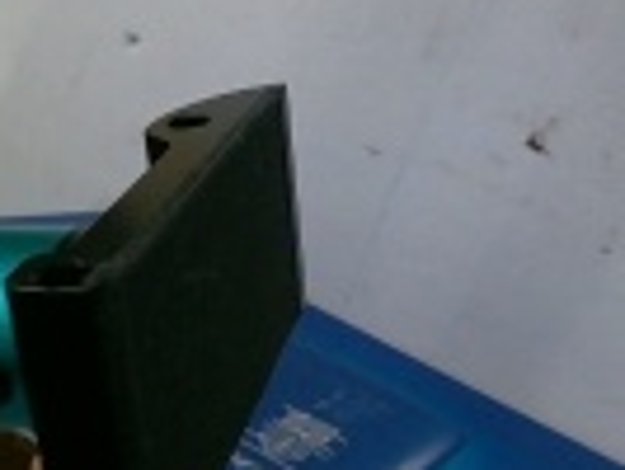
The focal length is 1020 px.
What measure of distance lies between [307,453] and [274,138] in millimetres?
166

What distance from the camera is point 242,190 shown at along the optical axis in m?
0.097

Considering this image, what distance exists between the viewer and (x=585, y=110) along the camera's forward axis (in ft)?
1.097

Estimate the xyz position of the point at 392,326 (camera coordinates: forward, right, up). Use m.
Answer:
(0.366, 0.029, -0.032)

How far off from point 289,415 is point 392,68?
13.6 centimetres

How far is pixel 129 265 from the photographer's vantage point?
7.7 centimetres

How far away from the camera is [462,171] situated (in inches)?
13.86

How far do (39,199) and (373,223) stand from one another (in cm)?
12.9

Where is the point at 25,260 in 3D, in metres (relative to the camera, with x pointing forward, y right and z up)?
(0.082, -0.020, -0.002)

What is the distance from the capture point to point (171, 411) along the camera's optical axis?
0.084 m

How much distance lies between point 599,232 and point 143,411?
0.911 feet

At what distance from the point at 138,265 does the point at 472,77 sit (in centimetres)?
28.4

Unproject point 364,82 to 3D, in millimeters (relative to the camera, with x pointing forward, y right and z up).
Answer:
(363, 18, 54)

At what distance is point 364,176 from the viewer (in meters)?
0.366

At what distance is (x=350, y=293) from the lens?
0.371 meters

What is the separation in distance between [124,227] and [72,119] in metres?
0.335

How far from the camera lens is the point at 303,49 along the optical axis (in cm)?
37.1

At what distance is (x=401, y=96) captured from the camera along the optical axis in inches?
14.11
